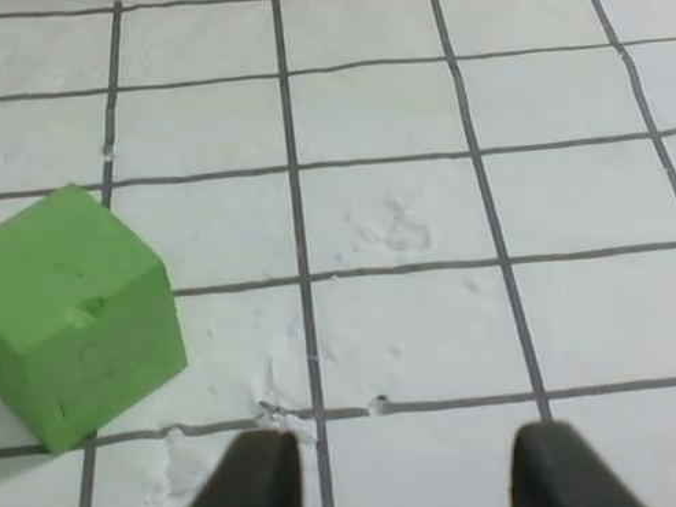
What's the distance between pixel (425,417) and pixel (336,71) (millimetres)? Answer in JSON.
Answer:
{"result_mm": 121}
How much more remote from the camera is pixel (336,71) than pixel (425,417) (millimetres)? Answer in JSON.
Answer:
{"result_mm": 83}
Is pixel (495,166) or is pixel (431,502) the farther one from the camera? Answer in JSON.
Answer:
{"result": "pixel (495,166)"}
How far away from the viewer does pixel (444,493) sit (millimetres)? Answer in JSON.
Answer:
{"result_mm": 248}
